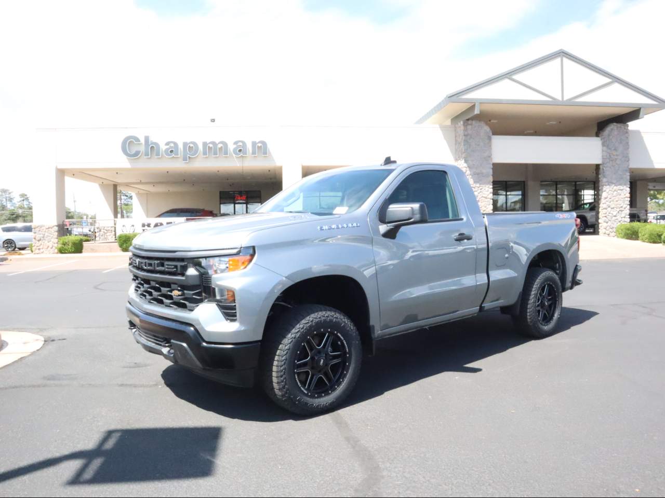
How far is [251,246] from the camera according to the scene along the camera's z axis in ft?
11.8

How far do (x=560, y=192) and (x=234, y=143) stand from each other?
22808 millimetres

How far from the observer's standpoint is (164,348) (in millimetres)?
3840

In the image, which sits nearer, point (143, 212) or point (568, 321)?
point (568, 321)

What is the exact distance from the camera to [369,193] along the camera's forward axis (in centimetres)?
459

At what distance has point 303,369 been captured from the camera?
3828 millimetres

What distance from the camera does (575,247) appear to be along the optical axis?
6.71 metres

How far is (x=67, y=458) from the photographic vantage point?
10.6 ft

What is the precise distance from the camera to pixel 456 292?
16.1ft

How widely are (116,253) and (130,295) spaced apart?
18.9 metres

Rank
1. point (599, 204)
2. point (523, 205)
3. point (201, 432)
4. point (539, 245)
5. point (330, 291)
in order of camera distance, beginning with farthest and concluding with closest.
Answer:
point (523, 205) → point (599, 204) → point (539, 245) → point (330, 291) → point (201, 432)

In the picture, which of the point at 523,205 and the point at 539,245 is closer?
the point at 539,245

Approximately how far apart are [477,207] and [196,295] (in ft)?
10.0

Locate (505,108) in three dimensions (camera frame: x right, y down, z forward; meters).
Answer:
(8.01, -6.52, 23.55)

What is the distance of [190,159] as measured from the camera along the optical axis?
2309 centimetres

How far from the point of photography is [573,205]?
113ft

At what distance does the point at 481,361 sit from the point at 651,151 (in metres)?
26.1

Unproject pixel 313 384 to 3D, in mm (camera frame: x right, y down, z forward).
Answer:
(-149, 1037, 3889)

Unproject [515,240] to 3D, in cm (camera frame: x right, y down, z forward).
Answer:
(202, -9, 562)

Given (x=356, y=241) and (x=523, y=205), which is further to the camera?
(x=523, y=205)

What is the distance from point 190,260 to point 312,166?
2082 centimetres

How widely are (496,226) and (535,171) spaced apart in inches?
1135

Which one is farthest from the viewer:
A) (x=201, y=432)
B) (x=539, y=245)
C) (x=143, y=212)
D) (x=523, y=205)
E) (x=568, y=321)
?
(x=143, y=212)
